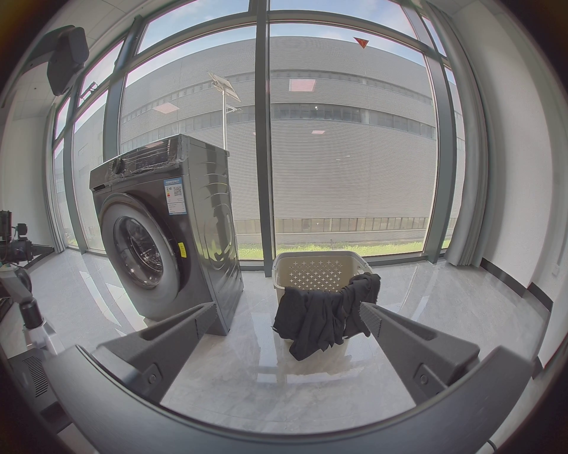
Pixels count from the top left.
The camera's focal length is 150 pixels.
Relative to the camera, pixel (192, 182) sits at a depth of 42.1 cm.
Pixel (174, 263) appears at a camera distance of 41.4 cm.
The camera depth at the cream laundry basket located at (319, 269) is 71.2 cm.
The extra depth of pixel (360, 261) over pixel (329, 324) is 16.1 cm.
The distance from the camera to the black garment located at (322, 313) is 44.3 cm.
